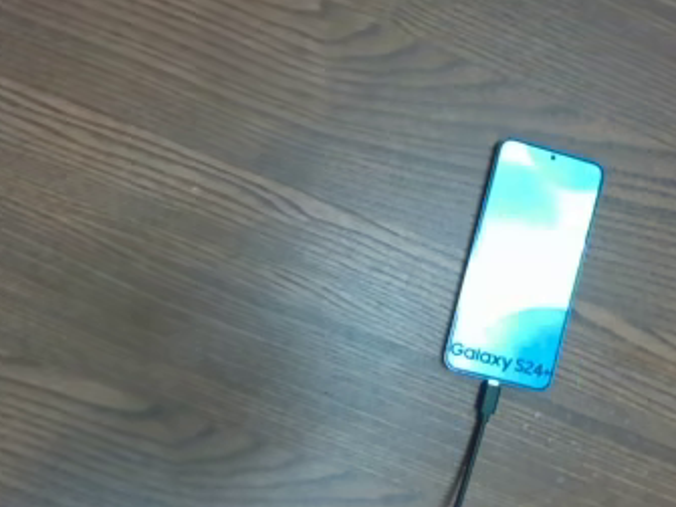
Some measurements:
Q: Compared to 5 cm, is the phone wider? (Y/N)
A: Y
